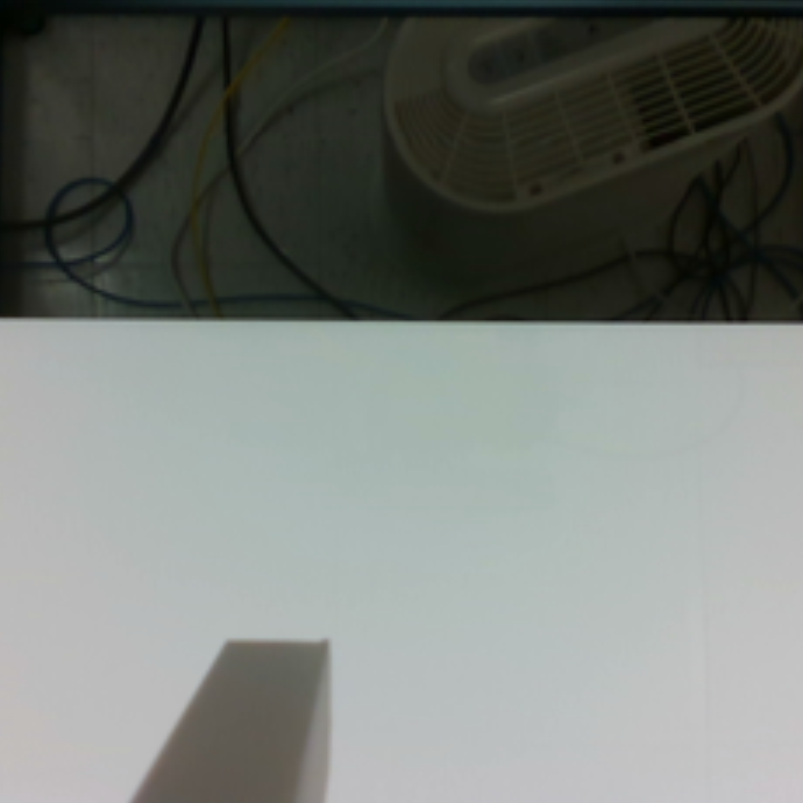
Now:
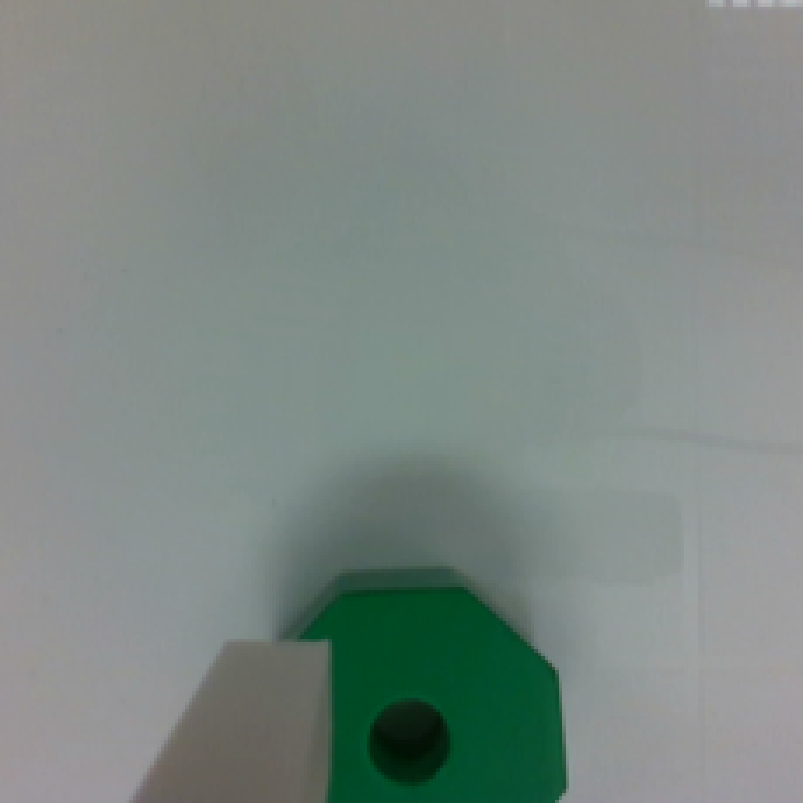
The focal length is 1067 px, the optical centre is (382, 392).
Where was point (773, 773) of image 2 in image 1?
out of view
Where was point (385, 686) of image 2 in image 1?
out of view
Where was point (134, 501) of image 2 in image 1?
out of view
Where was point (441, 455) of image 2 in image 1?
out of view
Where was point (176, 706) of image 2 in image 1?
out of view
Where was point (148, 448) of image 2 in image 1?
out of view
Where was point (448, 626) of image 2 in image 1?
out of view
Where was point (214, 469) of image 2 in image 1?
out of view
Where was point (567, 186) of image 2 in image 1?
[565, 688]
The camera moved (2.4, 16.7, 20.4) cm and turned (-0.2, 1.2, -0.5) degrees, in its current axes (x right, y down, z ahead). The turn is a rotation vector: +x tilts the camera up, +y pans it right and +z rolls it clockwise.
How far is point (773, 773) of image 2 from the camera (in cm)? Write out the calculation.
Same point in image 1: out of view, so can't triangulate
Estimated depth: about 24.0 cm
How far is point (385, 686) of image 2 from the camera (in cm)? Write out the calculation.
Same point in image 1: out of view, so can't triangulate
Estimated depth: about 21.3 cm
